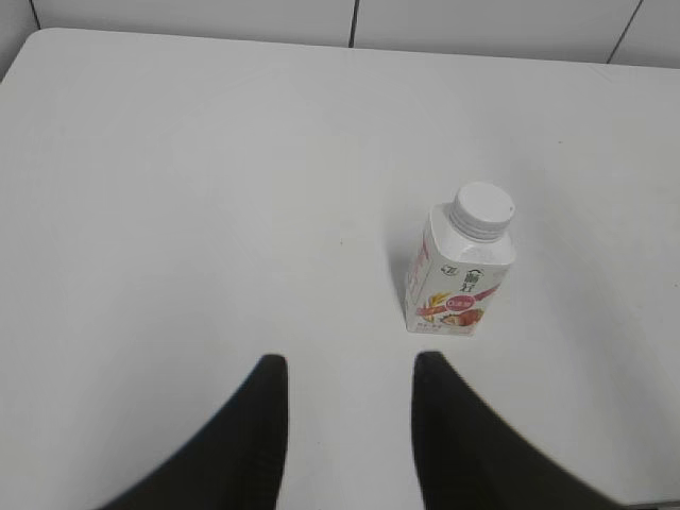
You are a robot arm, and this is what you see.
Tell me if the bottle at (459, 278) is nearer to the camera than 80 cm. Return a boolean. True
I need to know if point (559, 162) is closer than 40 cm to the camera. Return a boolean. False
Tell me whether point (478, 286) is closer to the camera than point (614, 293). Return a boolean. True
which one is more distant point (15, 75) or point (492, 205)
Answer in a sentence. Of point (15, 75) and point (492, 205), the one sitting further away is point (15, 75).
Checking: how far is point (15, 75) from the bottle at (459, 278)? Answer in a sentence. The Euclidean distance from point (15, 75) to the bottle at (459, 278) measures 51.4 cm.
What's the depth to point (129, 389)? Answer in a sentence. From the lens, point (129, 389) is about 35.1 cm away.
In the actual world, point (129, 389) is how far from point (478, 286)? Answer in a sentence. distance from point (129, 389) to point (478, 286) is roughly 24.7 cm
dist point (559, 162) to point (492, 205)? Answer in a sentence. The actual distance between point (559, 162) and point (492, 205) is close to 27.4 cm.
